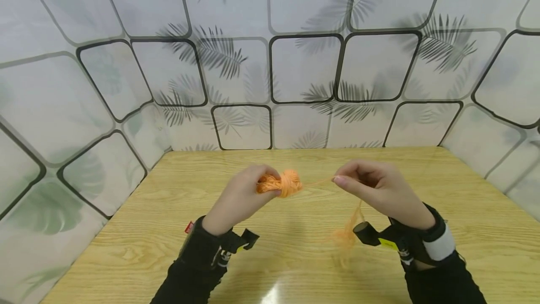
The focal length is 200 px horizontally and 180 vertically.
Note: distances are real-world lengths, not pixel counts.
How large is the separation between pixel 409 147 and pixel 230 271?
0.69m

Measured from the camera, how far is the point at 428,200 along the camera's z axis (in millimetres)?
511

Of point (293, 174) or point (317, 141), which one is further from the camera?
point (317, 141)

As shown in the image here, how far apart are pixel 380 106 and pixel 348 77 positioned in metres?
0.15

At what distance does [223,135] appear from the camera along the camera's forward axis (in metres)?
0.71

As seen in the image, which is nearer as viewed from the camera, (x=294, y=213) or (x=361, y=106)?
(x=294, y=213)

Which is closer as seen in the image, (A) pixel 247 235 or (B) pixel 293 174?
(A) pixel 247 235

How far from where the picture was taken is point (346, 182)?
0.24 meters

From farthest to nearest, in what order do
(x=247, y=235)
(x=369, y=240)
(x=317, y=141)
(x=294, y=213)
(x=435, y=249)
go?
(x=317, y=141)
(x=294, y=213)
(x=247, y=235)
(x=369, y=240)
(x=435, y=249)

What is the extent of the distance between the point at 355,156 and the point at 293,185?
1.385ft

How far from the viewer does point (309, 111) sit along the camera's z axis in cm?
64.7

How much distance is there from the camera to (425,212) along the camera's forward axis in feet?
0.79

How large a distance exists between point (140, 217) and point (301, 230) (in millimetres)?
397

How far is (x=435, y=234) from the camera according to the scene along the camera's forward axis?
0.759 feet

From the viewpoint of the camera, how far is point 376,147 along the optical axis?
0.72 m

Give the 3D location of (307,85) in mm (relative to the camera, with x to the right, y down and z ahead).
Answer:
(113, -214, 594)

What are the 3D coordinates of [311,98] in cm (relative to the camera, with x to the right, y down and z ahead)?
(12.9, -18.1, 61.8)

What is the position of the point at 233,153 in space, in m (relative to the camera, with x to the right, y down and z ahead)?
(-0.130, 0.006, 0.738)

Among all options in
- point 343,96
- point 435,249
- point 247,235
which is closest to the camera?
point 435,249

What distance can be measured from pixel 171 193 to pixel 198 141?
232 millimetres

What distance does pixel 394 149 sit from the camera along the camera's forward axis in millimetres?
694

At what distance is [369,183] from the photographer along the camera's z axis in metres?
0.27

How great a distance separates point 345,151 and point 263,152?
11.21 inches
